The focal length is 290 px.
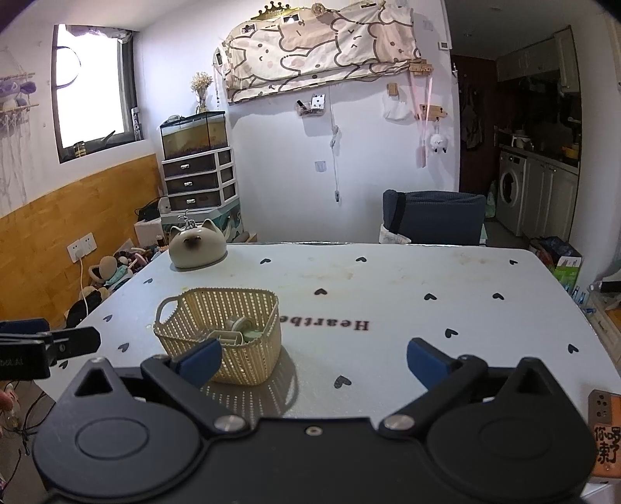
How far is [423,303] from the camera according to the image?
0.548m

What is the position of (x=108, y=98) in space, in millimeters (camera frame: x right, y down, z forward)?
(-1247, -1021, 1156)

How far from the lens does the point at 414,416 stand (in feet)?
0.188

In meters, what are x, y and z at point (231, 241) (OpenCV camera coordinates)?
(-0.449, -0.144, 1.463)

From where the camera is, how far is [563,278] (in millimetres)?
1393

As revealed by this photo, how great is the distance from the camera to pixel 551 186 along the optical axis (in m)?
1.675

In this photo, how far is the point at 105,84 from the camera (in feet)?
3.609

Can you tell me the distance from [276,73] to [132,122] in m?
0.958

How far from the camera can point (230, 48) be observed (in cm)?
109.5

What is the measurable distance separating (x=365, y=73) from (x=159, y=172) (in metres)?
1.320

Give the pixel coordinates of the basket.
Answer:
(225, 337)

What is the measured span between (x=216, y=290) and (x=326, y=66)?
1145mm

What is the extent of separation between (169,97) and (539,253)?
8.373 feet

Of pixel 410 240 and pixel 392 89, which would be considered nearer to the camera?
pixel 410 240

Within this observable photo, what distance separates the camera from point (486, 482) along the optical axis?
0.033m

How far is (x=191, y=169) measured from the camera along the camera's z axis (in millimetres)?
1260

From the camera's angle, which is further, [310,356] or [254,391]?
[310,356]

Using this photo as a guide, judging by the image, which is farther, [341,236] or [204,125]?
[341,236]
